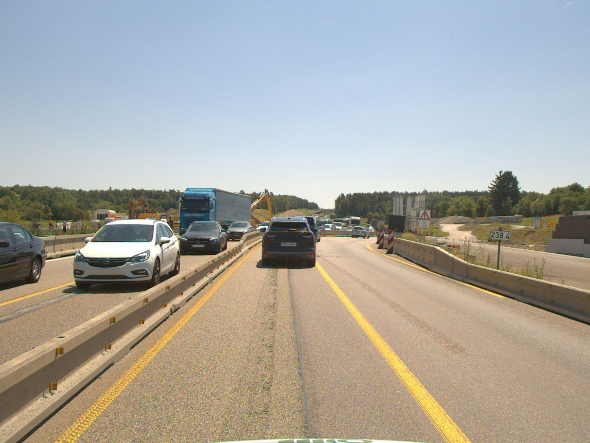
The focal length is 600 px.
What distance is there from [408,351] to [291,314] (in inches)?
115

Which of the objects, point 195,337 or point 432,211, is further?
point 432,211

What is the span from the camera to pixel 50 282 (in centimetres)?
1453

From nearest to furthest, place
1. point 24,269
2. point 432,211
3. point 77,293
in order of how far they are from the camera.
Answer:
point 77,293 → point 24,269 → point 432,211

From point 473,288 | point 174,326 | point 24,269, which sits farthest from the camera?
point 473,288

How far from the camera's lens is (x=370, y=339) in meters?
7.71

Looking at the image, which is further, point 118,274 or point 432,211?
point 432,211

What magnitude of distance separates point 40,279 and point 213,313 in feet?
22.5

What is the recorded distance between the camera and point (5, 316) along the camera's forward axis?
946 cm

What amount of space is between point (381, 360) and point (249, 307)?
14.3ft

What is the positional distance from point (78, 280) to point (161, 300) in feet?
23.6

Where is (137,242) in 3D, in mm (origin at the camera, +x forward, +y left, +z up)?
(13688, 3616, -456)

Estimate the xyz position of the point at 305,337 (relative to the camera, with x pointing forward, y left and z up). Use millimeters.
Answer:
(7758, -143, -1435)

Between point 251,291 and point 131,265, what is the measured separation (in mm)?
2660

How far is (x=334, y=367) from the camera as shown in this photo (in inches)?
244

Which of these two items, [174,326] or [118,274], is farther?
[118,274]

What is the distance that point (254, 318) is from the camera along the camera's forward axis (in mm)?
9200

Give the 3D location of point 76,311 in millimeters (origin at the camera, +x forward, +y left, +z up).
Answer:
(9889, 3627, -1427)

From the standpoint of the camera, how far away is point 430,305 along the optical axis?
11042 millimetres

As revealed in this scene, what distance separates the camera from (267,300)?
11.3m

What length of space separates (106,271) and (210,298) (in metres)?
2.77

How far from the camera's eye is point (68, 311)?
9.87 meters

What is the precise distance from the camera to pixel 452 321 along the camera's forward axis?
9314 millimetres
